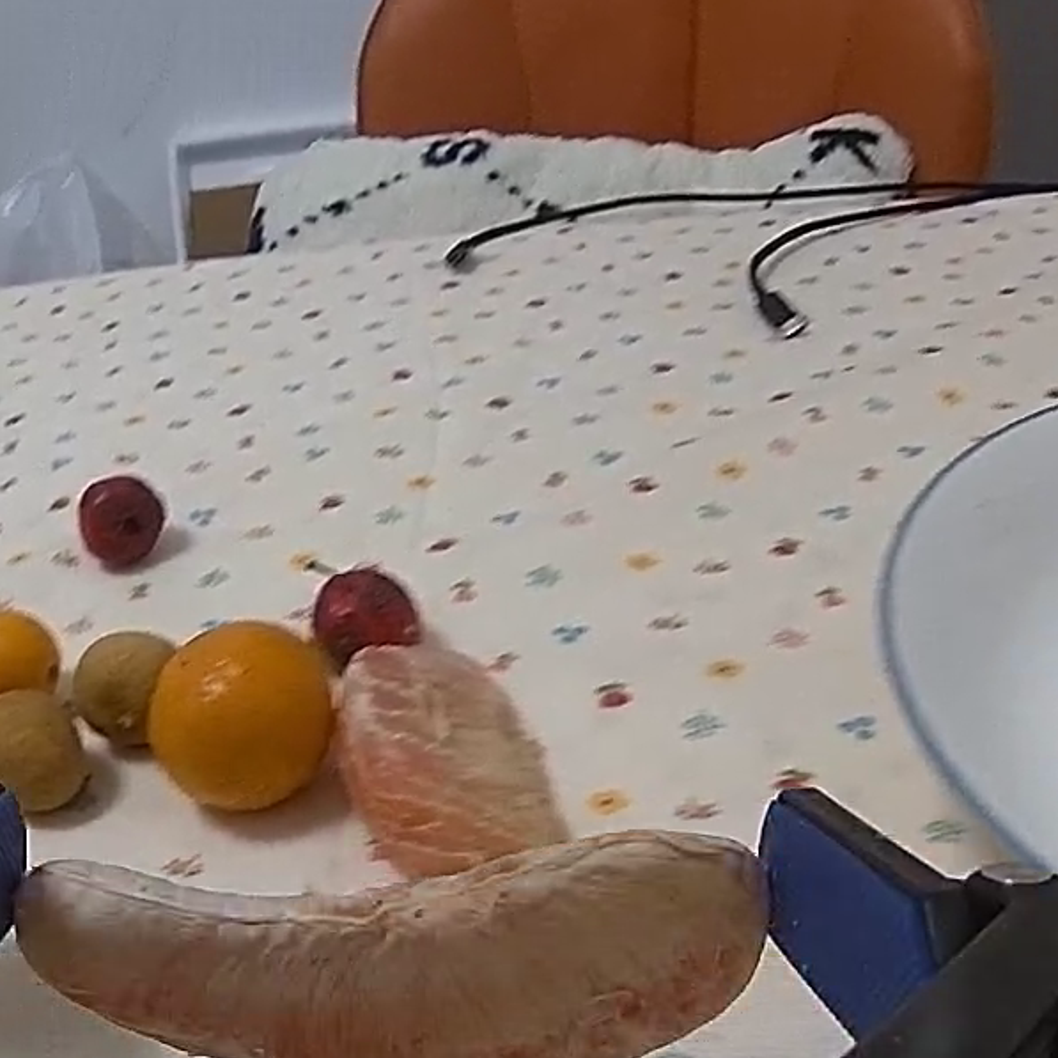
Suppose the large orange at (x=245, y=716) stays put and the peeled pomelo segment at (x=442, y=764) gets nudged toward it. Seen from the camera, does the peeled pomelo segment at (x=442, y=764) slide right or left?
Left
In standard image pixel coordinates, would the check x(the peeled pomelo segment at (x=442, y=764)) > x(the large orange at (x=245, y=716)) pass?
Yes
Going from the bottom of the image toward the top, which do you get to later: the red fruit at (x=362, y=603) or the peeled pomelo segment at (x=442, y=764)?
The red fruit
